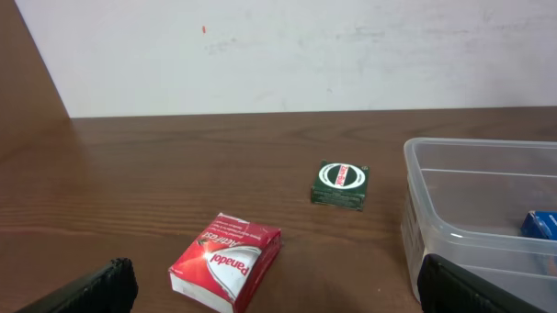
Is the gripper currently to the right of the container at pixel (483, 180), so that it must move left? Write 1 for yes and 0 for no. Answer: 0
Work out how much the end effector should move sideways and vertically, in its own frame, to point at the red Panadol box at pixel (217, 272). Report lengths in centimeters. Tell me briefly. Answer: Go 4 centimeters left and 12 centimeters down.
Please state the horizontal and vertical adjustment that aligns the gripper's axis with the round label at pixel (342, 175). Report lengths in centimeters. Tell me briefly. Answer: The gripper should go 9 centimeters right and 10 centimeters down.
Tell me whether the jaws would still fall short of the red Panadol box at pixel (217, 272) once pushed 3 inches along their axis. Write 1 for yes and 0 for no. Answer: 1
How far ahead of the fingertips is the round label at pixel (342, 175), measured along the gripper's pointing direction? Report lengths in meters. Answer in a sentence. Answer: The remaining forward travel before the fingers are even with the round label at pixel (342, 175) is 0.26 meters.
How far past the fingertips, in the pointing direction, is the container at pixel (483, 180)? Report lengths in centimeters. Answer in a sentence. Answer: In the pointing direction, the distance still to close between the jaws and the container at pixel (483, 180) is 20 centimeters.
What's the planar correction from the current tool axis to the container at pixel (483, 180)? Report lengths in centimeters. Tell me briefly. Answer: Shift 22 centimeters right and 7 centimeters down.
